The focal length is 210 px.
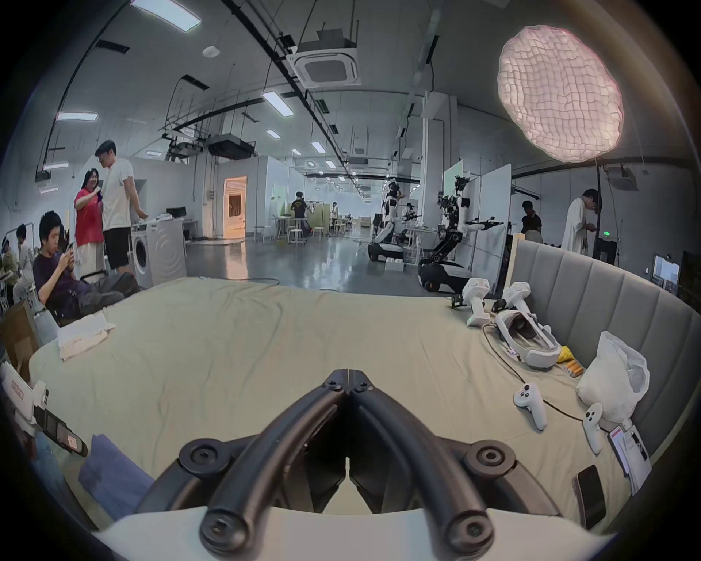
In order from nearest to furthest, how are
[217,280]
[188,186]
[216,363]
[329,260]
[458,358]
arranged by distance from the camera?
[216,363]
[458,358]
[217,280]
[329,260]
[188,186]

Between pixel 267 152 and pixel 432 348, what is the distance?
8253 millimetres

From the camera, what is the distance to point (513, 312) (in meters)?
0.626

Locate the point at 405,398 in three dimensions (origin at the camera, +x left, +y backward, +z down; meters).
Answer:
(-0.116, -0.390, 0.252)

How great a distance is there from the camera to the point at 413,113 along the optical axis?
488.9cm

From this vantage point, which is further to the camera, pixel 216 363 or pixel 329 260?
pixel 329 260

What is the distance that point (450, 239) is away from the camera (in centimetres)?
239.7

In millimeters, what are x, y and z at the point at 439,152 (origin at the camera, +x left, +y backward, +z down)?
(-2509, -4826, -3647)

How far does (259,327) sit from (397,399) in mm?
468

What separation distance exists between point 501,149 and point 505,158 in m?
0.324

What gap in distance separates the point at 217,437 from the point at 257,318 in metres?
0.461

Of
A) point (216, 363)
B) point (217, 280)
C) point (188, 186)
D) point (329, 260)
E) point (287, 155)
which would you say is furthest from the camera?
point (287, 155)

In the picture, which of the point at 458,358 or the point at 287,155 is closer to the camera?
the point at 458,358

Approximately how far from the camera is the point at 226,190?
616.1 cm

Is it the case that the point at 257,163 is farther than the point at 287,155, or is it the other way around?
the point at 287,155

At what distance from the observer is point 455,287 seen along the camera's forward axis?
7.864 ft

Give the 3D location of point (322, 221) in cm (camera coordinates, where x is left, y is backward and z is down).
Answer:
(90.5, -653.1, -192.9)

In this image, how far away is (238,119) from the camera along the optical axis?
4737 mm

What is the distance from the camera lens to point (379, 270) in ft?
11.269

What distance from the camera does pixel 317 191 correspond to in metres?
6.694

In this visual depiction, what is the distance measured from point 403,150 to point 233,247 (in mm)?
6163

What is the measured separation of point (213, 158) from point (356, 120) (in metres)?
5.223

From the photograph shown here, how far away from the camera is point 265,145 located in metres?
6.030
